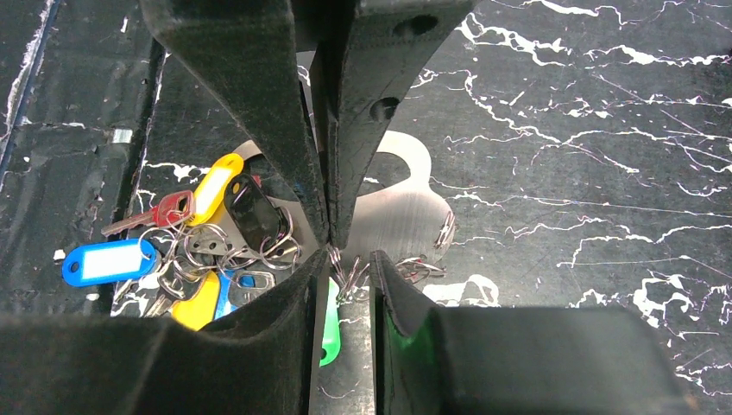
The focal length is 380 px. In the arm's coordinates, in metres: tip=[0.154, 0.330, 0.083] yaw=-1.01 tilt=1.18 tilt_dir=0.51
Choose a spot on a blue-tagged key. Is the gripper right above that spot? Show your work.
Blue-tagged key: pixel (115, 261)
Where the gripper would land: (336, 275)
Gap right in the image ≈ -0.118 m
Gap up in the image ≈ 0.006 m
Image right, in the arm's axes = (cos(yaw), sin(yaw)) = (cos(-1.01), sin(-1.01)) = (0.532, -0.847)
Image up, in the arm's axes = (-sin(yaw), cos(yaw)) = (0.847, 0.532)
Move = gap right × image right + gap up × image up = -0.118 × (0.532, -0.847) + 0.006 × (0.847, 0.532) = (-0.058, 0.103) m
Goal = tip + move = (0.154, 0.330) + (-0.058, 0.103) = (0.096, 0.433) m
Length of the move = √((-0.058)² + 0.103²) = 0.118 m
Lined up (within 0.02 m)? 0.118 ≥ 0.02, so no
